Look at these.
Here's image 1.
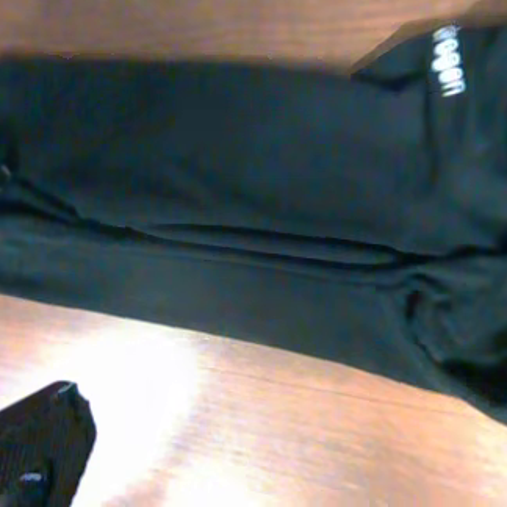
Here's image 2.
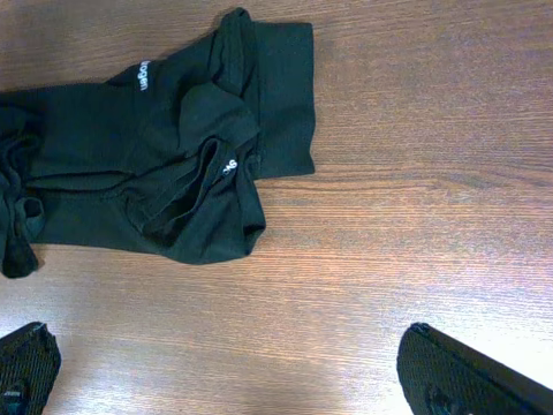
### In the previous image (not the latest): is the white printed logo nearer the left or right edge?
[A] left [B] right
B

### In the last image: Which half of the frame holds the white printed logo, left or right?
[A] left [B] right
A

